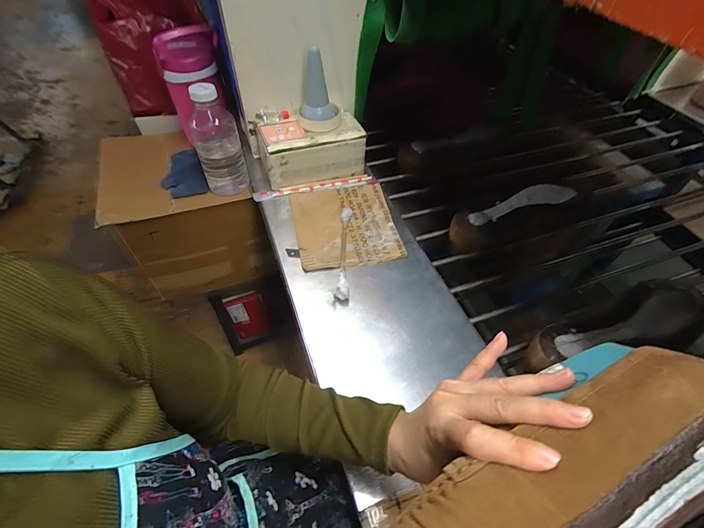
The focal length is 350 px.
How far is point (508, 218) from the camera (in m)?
0.631
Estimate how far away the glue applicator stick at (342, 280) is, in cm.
57.0
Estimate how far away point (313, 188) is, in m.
0.681
